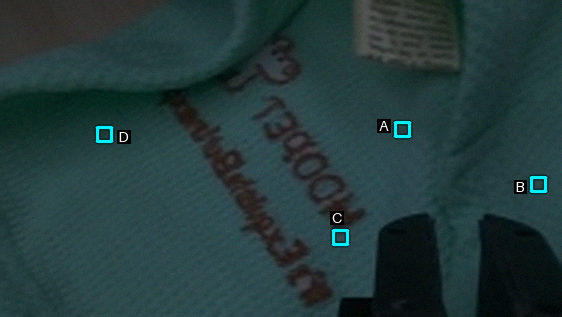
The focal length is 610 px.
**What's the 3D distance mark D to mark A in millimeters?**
76

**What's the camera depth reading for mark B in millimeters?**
131

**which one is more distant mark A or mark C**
mark A

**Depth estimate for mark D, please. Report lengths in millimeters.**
166

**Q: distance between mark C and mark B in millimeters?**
47

